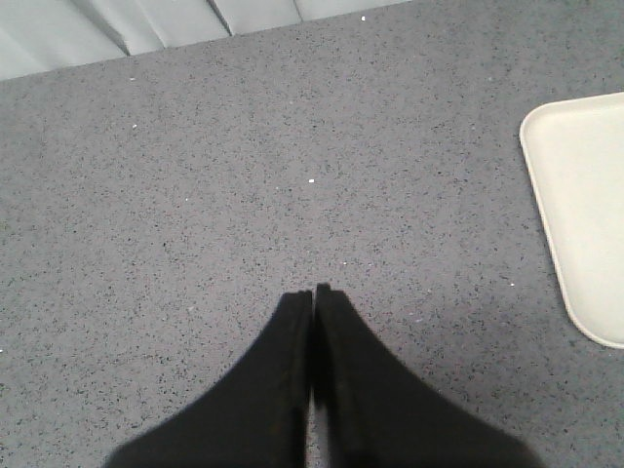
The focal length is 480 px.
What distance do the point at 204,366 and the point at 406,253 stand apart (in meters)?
0.20

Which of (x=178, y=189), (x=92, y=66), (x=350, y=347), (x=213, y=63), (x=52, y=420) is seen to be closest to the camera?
(x=350, y=347)

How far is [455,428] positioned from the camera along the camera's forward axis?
2.55 inches

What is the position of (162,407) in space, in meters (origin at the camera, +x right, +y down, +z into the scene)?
(-0.126, 0.163, 0.403)

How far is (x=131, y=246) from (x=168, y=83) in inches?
8.51

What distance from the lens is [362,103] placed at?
0.51 meters

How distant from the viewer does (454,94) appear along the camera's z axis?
485mm

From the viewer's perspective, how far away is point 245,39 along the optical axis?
23.30 inches

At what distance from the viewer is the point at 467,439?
62 millimetres

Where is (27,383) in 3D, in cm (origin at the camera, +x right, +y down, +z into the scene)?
(-26.1, 15.7, 44.2)

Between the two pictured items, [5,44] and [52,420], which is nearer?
[52,420]

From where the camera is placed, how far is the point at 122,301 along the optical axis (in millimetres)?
459

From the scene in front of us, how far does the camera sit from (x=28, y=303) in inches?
19.03

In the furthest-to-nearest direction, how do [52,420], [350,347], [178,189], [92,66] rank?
1. [92,66]
2. [178,189]
3. [52,420]
4. [350,347]

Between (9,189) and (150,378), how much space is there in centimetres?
31.2

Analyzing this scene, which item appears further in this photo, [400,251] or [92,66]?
[92,66]

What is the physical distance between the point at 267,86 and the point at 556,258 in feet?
1.14

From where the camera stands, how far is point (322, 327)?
0.10 meters

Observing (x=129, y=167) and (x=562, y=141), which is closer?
(x=562, y=141)

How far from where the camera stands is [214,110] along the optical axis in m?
0.55

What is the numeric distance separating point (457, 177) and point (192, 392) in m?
0.30

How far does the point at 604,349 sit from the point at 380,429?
357mm

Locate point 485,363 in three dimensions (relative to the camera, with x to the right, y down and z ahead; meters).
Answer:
(0.130, 0.114, 0.363)
